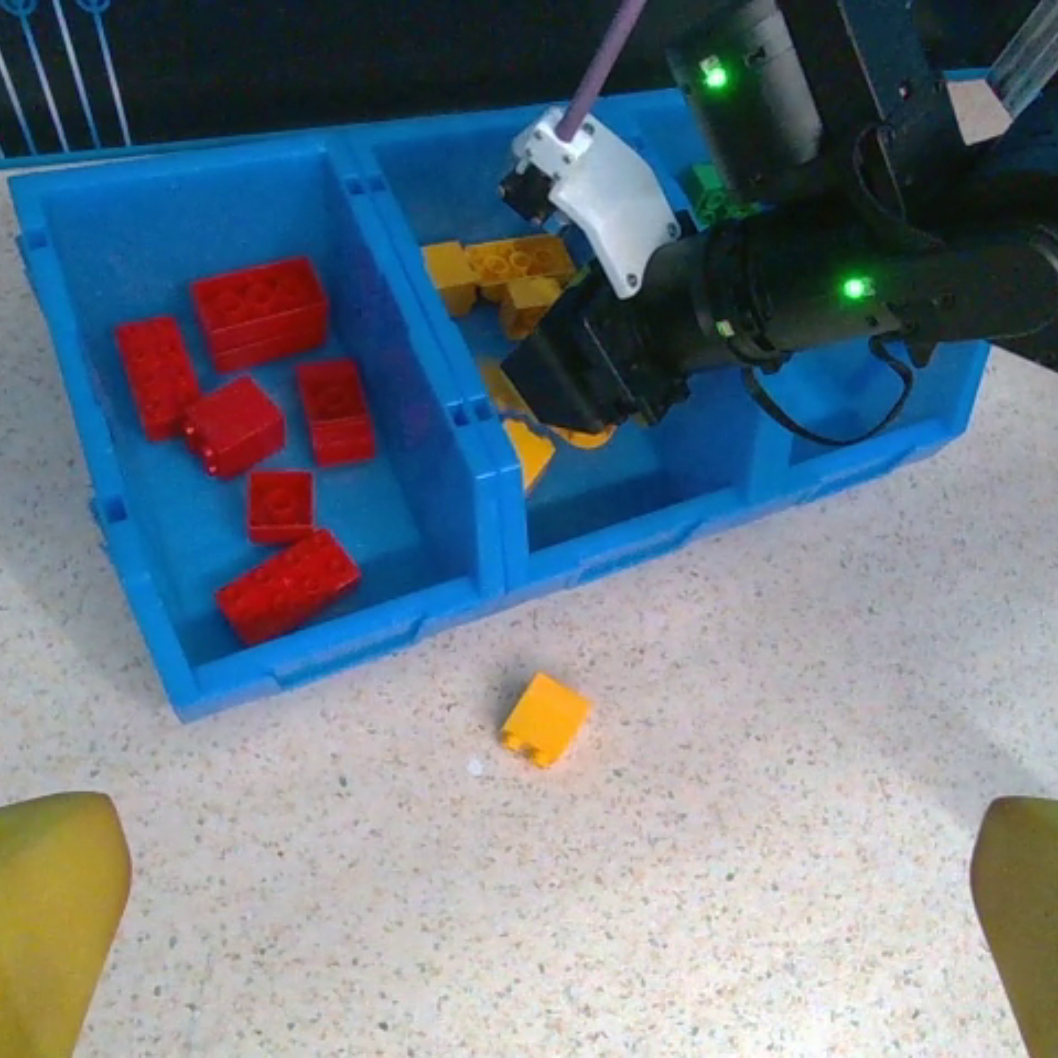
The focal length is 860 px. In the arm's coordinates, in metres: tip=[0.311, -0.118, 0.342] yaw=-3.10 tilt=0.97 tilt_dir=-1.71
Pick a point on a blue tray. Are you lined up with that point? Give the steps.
Blue tray: pixel (441, 534)
Going straight down, the gripper lands at: (366, 931)
Offset right in the picture ≈ 0.018 m
Offset up in the picture ≈ 0.178 m
Picture right, in the arm's axes = (cos(yaw), sin(yaw)) = (cos(-3.10), sin(-3.10)) = (-0.999, -0.042)
Picture up, in the arm's axes = (-sin(yaw), cos(yaw)) = (0.042, -0.999)
Move = offset right × picture right + offset up × picture up = 0.018 × (-0.999, -0.042) + 0.178 × (0.042, -0.999) = (-0.011, -0.179) m
Target = tip + move = (0.311, -0.118) + (-0.011, -0.179) = (0.300, -0.297) m
Distance to move = √((-0.011)² + (-0.179)²) = 0.179 m
Lined up (within 0.02 m)? 0.179 ≥ 0.02, so no
